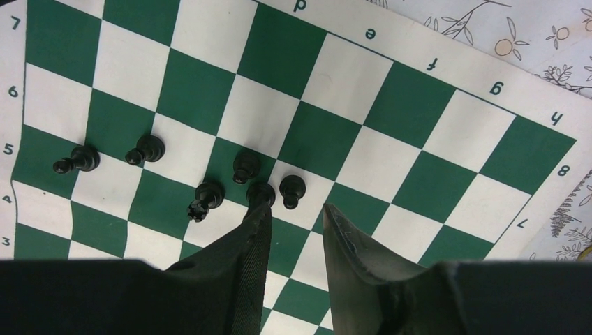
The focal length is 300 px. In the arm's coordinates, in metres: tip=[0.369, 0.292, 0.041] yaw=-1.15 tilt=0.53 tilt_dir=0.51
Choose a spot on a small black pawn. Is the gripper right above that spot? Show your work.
Small black pawn: pixel (149, 150)
Where the gripper would land: (300, 186)
Gap right in the picture ≈ -0.084 m
Gap up in the picture ≈ 0.022 m
Picture right, in the arm's axes = (cos(yaw), sin(yaw)) = (cos(-1.15), sin(-1.15)) = (0.408, -0.913)
Picture up, in the arm's axes = (-sin(yaw), cos(yaw)) = (0.913, 0.408)
Move = gap right × picture right + gap up × picture up = -0.084 × (0.408, -0.913) + 0.022 × (0.913, 0.408) = (-0.014, 0.086) m
Goal = tip + move = (0.369, 0.292) + (-0.014, 0.086) = (0.355, 0.378) m
Distance to move = √((-0.014)² + 0.086²) = 0.087 m
Lined up (within 0.02 m)? 0.087 ≥ 0.02, so no
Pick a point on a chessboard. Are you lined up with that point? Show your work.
Chessboard: pixel (428, 139)
Where the gripper would land: (300, 186)
Gap right in the picture ≈ 0.071 m
Gap up in the picture ≈ 0.027 m
Picture right, in the arm's axes = (cos(yaw), sin(yaw)) = (cos(-1.15), sin(-1.15)) = (0.408, -0.913)
Picture up, in the arm's axes = (-sin(yaw), cos(yaw)) = (0.913, 0.408)
Move = gap right × picture right + gap up × picture up = 0.071 × (0.408, -0.913) + 0.027 × (0.913, 0.408) = (0.054, -0.054) m
Goal = tip + move = (0.369, 0.292) + (0.054, -0.054) = (0.423, 0.238) m
Distance to move = √(0.054² + (-0.054)²) = 0.076 m
Lined up (within 0.02 m)? 0.076 ≥ 0.02, so no
